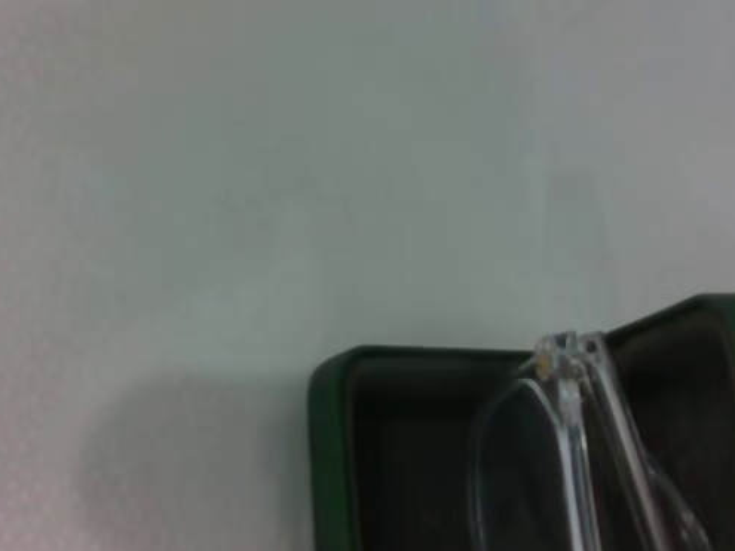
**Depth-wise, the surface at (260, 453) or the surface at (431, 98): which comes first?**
The surface at (260, 453), it seems.

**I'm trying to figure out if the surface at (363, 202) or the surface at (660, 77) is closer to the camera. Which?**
The closer one is the surface at (363, 202).

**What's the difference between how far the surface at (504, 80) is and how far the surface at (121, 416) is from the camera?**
Around 9.3cm deeper.

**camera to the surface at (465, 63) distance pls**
Close to 28.5cm.

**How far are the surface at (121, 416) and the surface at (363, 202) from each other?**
approx 9.0cm

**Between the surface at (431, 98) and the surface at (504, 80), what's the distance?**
It's about 3.2cm.

